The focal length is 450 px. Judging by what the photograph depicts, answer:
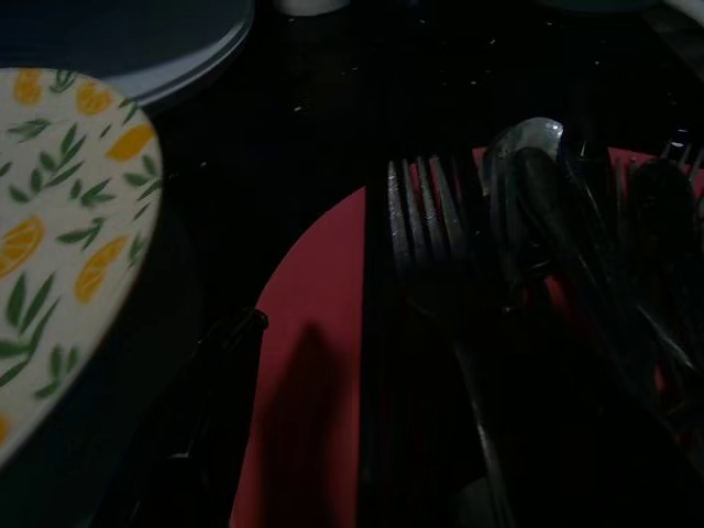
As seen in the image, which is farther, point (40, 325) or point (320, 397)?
point (320, 397)

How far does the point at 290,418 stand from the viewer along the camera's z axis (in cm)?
12.5

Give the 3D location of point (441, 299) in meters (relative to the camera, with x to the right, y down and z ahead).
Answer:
(0.025, 0.011, 0.128)

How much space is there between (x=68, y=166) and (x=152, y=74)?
14.6 centimetres

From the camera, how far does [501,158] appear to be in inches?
6.87

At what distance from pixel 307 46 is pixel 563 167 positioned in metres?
0.21

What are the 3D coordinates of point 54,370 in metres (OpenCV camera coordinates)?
(-0.063, 0.023, 0.094)

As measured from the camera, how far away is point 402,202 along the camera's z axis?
0.15m

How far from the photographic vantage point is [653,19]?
300mm

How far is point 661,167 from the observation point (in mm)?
166

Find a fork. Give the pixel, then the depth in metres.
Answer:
(424, 227), 0.144 metres

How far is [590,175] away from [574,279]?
49 millimetres

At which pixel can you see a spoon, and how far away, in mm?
(528, 182), 154 mm

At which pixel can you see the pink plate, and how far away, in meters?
[315,331], 0.143 meters

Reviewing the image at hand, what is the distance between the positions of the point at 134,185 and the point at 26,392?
0.06 metres

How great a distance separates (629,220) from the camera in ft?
0.51

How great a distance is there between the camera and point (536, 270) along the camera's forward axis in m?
0.14

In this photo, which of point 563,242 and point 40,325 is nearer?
point 40,325

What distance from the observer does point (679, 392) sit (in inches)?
4.71
